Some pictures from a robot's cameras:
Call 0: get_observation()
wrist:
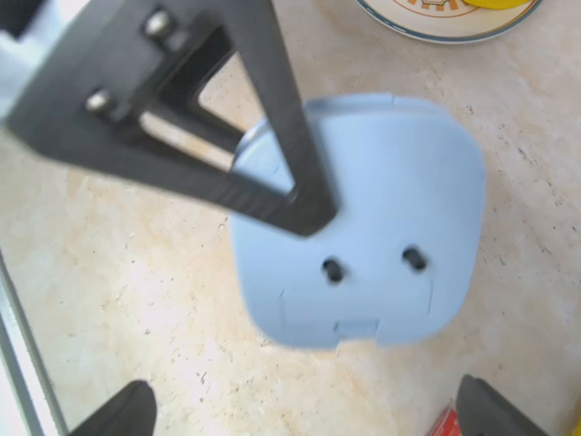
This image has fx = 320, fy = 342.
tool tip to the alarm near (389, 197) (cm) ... 5.8
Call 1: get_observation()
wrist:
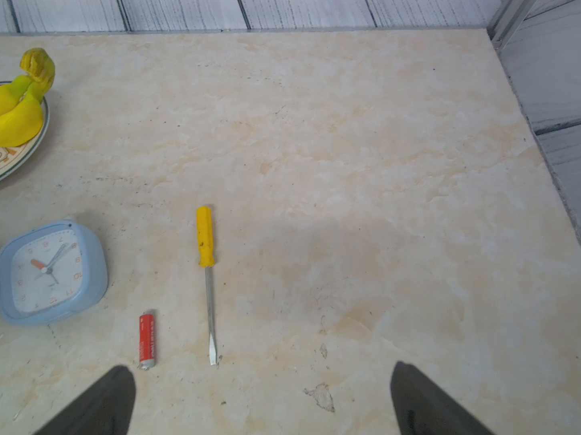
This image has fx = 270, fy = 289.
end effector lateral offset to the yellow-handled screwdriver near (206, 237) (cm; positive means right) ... -6.6
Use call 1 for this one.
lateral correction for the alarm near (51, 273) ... left
